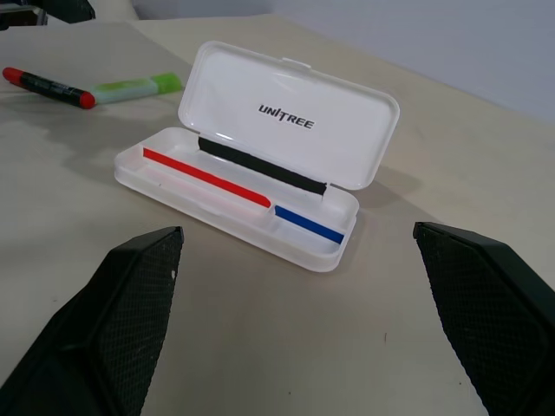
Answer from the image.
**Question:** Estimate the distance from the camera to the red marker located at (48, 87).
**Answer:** 35.5 cm.

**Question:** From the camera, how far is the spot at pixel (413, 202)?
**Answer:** 32.2 cm.

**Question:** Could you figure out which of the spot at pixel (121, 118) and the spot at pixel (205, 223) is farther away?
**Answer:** The spot at pixel (121, 118).

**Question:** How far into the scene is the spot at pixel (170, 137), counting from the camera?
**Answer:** 32.0 cm.

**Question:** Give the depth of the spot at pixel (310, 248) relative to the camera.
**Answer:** 25.4 cm.

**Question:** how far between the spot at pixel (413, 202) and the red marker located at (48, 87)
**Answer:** 38.8 cm.

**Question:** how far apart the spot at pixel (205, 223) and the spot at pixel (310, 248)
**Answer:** 8.1 cm.

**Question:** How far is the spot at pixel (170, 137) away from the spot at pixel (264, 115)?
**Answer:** 9.9 cm.

